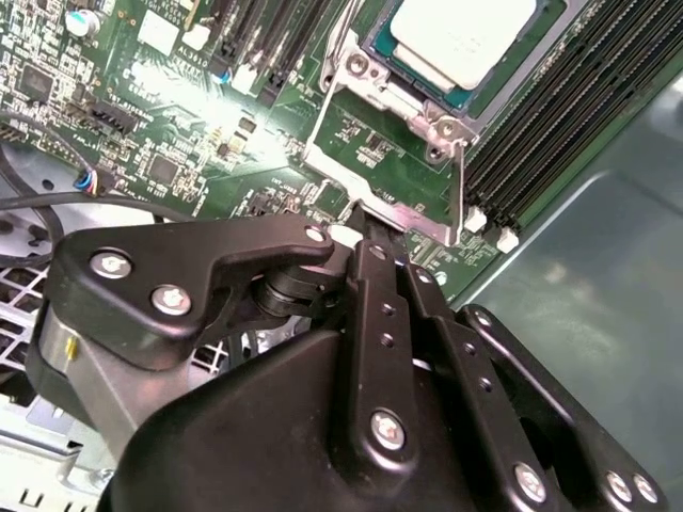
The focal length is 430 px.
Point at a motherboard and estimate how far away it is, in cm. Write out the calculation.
Pixel: (446, 114)
Edges: (40, 150), (600, 150)
Apparent size = 600 - 40 = 560 px
True size ≈ 25.2 cm
Depth = focal length × true size / apparent size = 430 × 25.2 / 560 = 19.4 cm
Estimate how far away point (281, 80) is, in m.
0.164
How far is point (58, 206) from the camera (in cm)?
21.8
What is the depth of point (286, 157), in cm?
19.2
